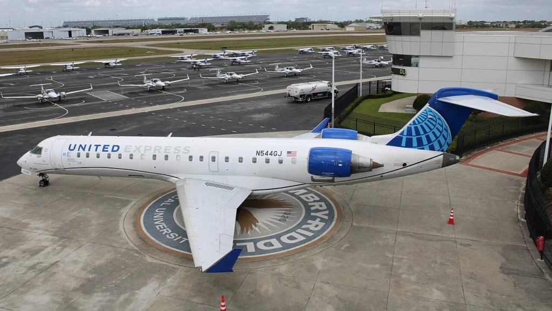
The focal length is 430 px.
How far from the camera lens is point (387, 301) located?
1463 centimetres

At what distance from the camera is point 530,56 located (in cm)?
3597

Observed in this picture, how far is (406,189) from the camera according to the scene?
2478 centimetres

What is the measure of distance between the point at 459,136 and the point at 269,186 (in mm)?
16830

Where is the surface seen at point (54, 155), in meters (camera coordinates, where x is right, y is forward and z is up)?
(-12.45, 24.33, -0.02)

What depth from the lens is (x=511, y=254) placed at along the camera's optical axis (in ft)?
57.6

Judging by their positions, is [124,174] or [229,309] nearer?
[229,309]

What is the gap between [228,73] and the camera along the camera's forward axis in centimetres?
7050

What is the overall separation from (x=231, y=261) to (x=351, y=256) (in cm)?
582

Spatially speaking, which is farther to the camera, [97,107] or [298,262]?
[97,107]

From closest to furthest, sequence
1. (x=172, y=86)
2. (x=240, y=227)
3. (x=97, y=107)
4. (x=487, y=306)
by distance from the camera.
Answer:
1. (x=487, y=306)
2. (x=240, y=227)
3. (x=97, y=107)
4. (x=172, y=86)

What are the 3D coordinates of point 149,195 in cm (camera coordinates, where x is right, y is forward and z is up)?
(-715, 2453, -224)

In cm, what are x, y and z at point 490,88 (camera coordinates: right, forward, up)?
(1928, 3900, 599)

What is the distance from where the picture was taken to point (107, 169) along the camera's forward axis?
23375mm

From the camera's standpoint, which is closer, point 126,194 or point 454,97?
point 454,97

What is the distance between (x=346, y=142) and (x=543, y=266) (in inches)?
368

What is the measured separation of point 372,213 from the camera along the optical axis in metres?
21.8

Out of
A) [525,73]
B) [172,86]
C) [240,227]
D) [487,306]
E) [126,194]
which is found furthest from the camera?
[172,86]

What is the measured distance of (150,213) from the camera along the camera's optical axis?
72.4ft

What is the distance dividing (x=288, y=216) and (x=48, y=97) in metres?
43.7

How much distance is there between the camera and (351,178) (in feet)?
66.3

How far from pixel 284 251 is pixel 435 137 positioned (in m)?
9.12

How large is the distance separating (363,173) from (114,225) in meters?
12.1
